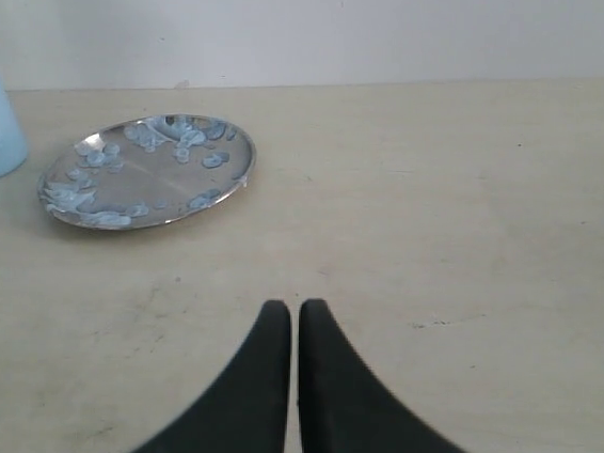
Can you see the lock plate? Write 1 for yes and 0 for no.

0

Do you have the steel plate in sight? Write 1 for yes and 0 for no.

1

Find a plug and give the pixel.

I can't spot any plug.

